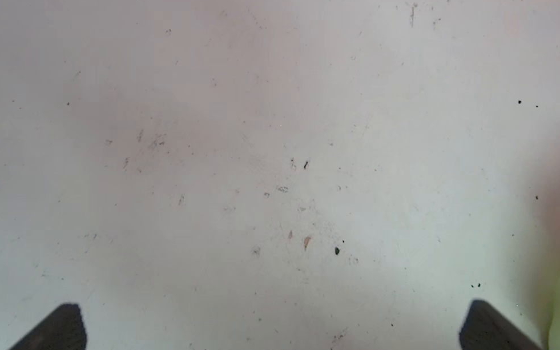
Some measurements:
So how far is point 101,210 from point 278,120? Use meters. A rough figure will do.
=> About 0.11m
So how far is point 319,69 from point 205,169? Use meters. A rough figure will do.
=> About 0.11m
So how far is point 129,84 from point 84,95? Use meters. A rough figure will do.
=> About 0.02m
What's the camera's distance to point 129,84? Use meters. A rough figure will do.
=> About 0.21m
Of point 84,95 and point 205,169, which one is farther from the camera?
=> Point 205,169
